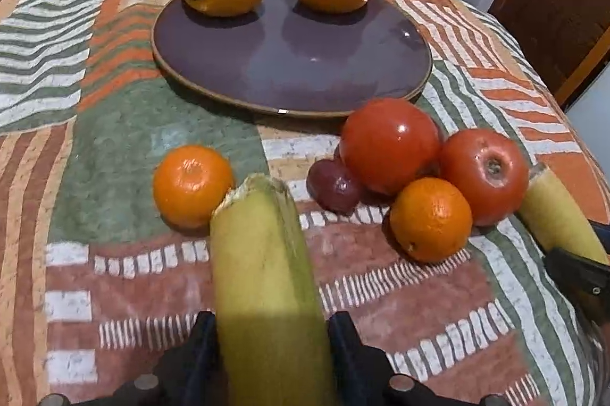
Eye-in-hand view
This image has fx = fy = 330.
### If the small orange at pixel <431, 219> tows the small dark red fruit at pixel <335, 185> behind it, which way is the pair heading in the image, right or left?
right

### Suppose the image were accidentally flipped horizontally. Would the small orange at pixel <431, 219> then show up to the left or right of the small dark red fruit at pixel <335, 185>?
left

### Reading the picture as a north-up map, is the small orange at pixel <431, 219> further south than the banana at pixel <268, 298>?
no

